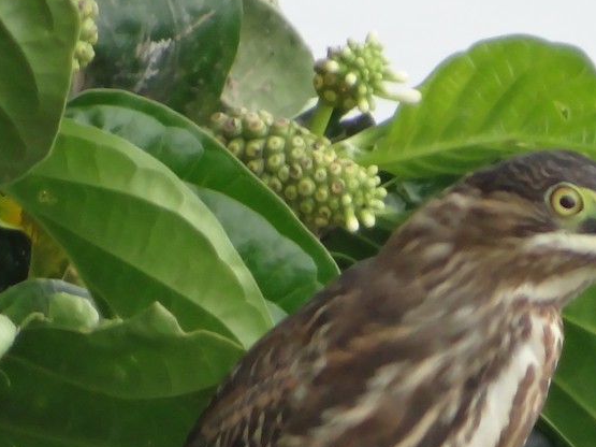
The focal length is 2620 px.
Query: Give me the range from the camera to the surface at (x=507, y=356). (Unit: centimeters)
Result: 81.0
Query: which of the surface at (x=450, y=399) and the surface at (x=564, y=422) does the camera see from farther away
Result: surface at (x=564, y=422)
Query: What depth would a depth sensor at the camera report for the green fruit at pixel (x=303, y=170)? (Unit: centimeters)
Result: 89.8
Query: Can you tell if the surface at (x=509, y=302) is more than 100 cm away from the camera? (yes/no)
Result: No
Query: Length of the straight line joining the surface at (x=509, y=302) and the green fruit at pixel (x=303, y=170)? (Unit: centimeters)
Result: 12.2
